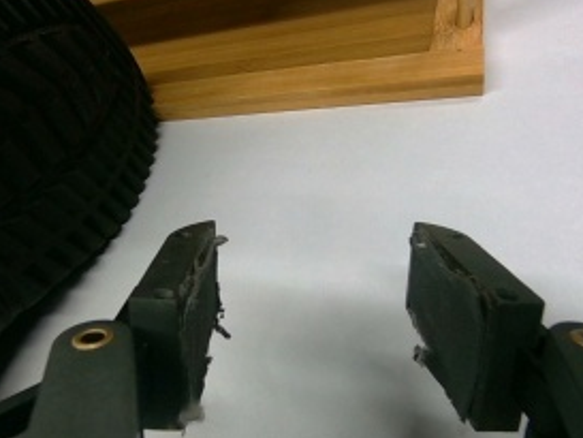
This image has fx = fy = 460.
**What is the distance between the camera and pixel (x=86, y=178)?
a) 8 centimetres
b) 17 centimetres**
b)

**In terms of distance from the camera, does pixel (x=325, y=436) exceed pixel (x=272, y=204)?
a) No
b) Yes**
a)

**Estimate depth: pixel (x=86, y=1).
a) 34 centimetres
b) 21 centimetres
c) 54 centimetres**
b)

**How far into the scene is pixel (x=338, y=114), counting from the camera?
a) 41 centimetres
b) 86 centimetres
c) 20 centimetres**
c)

